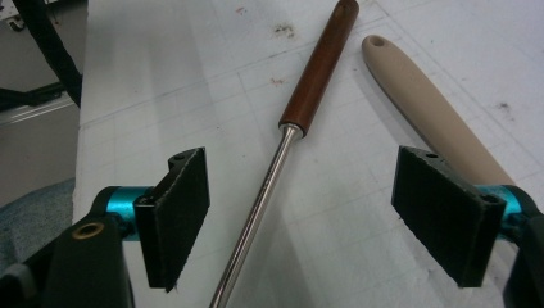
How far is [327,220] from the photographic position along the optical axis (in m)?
0.142

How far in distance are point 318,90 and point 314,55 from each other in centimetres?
2.9

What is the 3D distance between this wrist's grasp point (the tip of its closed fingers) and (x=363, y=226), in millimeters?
53

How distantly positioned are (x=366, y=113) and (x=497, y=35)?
11.1 centimetres

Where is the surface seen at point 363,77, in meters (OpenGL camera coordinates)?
(0.061, 0.051, -0.186)

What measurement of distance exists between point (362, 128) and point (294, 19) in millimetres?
119

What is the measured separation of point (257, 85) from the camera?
0.197 meters

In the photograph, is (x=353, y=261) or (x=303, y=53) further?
(x=303, y=53)

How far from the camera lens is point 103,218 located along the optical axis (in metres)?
0.067

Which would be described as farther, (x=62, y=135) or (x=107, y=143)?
(x=62, y=135)

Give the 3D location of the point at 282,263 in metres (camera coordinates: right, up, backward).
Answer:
(0.005, -0.053, -0.135)

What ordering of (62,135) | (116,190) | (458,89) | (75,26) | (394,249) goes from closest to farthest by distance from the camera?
(116,190) < (394,249) < (458,89) < (62,135) < (75,26)

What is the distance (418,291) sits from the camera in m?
0.120

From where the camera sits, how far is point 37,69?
1.342 metres

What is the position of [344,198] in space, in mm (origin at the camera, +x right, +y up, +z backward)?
(38, -24, -147)

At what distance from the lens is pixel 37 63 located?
4.490ft

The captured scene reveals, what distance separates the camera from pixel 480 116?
159 mm

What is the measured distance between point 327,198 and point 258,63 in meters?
0.116

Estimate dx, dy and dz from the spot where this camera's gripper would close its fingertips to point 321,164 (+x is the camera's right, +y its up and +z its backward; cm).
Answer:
(1.9, 0.0, -4.6)

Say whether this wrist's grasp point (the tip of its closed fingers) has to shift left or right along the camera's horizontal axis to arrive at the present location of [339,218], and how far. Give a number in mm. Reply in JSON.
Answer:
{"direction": "right", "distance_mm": 25}

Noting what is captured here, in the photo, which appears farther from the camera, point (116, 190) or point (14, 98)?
point (14, 98)

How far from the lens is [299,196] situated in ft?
0.495

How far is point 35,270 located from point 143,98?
169mm

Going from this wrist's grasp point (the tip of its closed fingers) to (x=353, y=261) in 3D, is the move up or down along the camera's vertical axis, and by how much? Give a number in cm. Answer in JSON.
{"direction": "down", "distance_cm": 4.4}

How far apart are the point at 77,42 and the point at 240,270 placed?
1715mm

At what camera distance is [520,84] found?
16.6 cm

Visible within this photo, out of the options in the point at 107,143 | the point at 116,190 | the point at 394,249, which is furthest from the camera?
the point at 107,143
